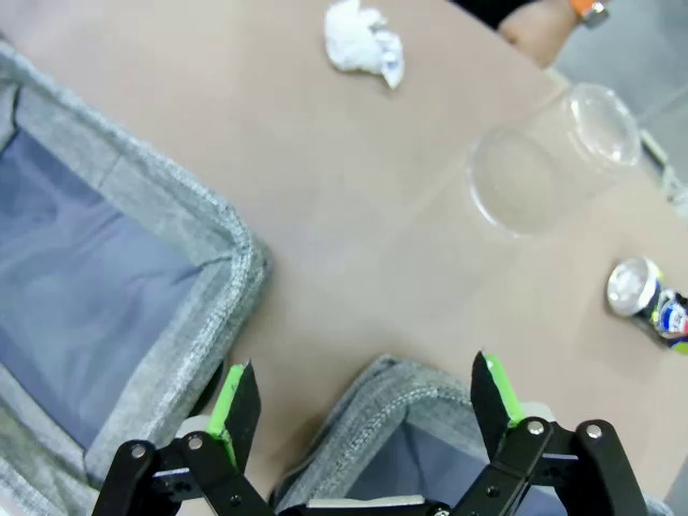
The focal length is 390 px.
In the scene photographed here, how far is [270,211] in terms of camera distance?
9.92 inches

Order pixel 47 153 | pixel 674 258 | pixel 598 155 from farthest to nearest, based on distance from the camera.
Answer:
pixel 674 258
pixel 47 153
pixel 598 155

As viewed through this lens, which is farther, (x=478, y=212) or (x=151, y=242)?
(x=478, y=212)

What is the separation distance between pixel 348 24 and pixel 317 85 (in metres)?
0.05

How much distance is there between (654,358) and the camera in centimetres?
27.7

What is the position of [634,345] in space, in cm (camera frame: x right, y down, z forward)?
(25.9, 6.8, 27.6)

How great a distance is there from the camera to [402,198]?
0.26 m

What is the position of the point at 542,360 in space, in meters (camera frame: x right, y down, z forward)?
(0.149, 0.069, 0.262)

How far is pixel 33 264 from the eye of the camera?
0.22 metres

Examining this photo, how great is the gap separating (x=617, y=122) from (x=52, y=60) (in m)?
0.43

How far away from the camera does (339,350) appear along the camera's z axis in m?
0.25

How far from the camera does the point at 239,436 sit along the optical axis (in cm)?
11.0

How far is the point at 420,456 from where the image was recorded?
23.3 centimetres

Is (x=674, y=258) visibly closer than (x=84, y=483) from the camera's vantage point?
No

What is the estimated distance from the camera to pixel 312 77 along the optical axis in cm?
26.7

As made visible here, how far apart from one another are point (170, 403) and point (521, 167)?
284mm

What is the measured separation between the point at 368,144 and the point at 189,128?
0.13 m

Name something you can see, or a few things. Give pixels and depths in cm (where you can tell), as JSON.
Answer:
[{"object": "dark multicoloured can", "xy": [644, 306], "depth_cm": 23.3}, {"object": "clear plastic cup", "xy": [548, 161]}, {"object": "crumpled white paper ball", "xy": [362, 41], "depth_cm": 24.1}]
